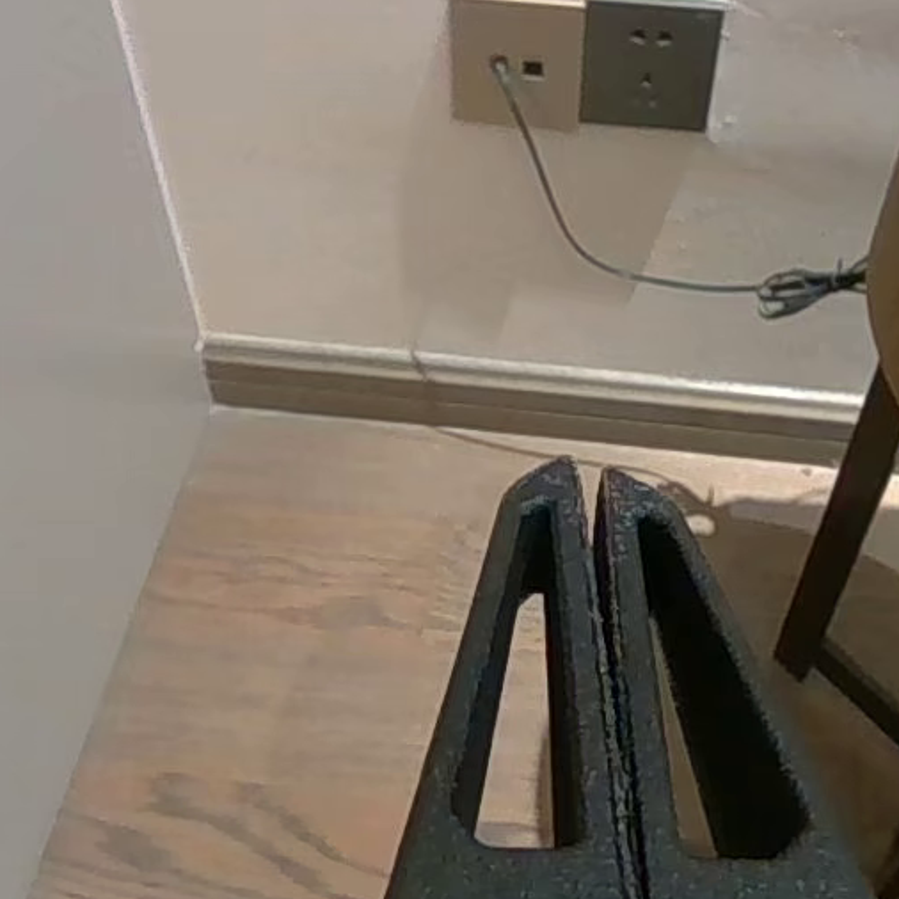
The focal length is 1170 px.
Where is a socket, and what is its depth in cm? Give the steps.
Position in the image: (654, 38)
Endpoints: (583, 56), (714, 66)
Size in the image = √((714 − 583)² + (66 − 56)²) = 131 px
Real size ≈ 8.2 cm
Distance = focal length × real size ÷ size in the image = 1170 × 8.2 ÷ 131 = 73.2 cm
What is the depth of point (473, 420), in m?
1.013
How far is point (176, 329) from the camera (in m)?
0.929
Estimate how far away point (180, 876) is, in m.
0.773
